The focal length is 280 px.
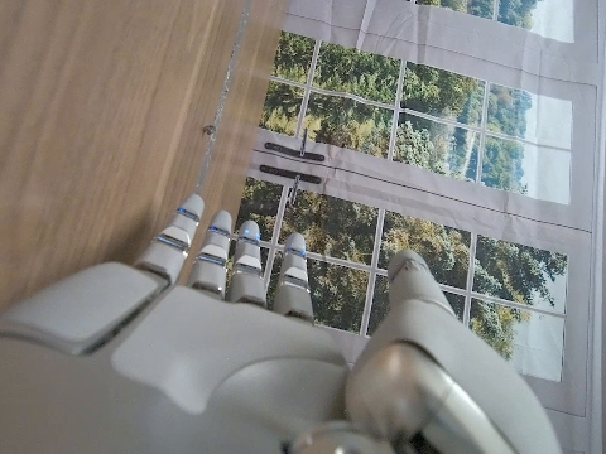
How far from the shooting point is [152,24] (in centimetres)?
14.9

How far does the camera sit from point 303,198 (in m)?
0.565

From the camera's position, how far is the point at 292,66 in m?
0.629

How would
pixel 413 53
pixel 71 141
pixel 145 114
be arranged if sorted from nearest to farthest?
pixel 71 141 → pixel 145 114 → pixel 413 53

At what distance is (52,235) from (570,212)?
2.758 ft

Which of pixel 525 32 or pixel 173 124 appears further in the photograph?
pixel 525 32

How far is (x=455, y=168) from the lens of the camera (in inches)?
24.24

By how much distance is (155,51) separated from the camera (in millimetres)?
157

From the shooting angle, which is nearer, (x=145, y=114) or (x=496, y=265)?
(x=145, y=114)

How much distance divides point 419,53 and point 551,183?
1.286 feet

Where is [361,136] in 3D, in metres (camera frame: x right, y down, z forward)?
(0.124, -0.176, 0.606)

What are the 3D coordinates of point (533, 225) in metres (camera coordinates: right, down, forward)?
(0.486, -0.003, 0.607)

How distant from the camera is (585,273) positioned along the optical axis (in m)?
0.594

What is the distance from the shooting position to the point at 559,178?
0.632 meters

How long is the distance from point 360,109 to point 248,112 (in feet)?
0.924

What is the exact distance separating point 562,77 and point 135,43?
0.909 meters

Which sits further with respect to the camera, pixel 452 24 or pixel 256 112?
pixel 452 24

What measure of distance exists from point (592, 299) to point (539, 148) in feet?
1.022

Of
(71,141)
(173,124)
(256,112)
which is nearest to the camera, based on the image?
(71,141)

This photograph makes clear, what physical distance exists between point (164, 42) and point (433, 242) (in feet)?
1.816

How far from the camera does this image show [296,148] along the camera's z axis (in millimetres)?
586

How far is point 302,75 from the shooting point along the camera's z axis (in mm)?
626

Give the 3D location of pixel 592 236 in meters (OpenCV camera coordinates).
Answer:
(0.611, 0.020, 0.610)
